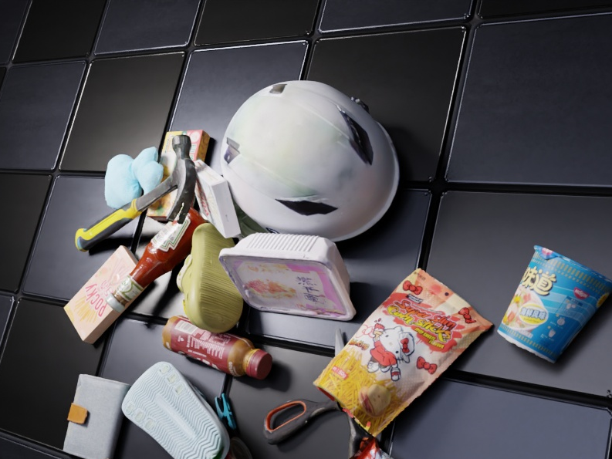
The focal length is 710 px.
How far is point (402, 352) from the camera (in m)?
0.857
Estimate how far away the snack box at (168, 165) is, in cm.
119.6
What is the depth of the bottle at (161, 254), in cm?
113.3
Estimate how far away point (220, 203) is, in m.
1.053
